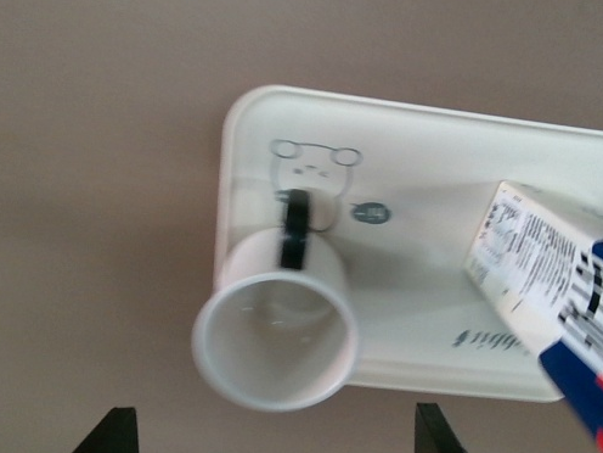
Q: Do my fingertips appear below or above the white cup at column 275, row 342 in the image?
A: below
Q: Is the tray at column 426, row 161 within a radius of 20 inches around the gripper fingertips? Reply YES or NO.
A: YES
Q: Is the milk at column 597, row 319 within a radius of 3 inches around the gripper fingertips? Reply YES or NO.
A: NO
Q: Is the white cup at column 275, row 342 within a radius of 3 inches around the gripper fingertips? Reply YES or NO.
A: NO
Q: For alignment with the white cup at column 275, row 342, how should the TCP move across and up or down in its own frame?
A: left 0.6 inches, down 1.3 inches
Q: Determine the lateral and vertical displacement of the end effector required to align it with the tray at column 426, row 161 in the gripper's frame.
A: right 3.5 inches, up 3.9 inches
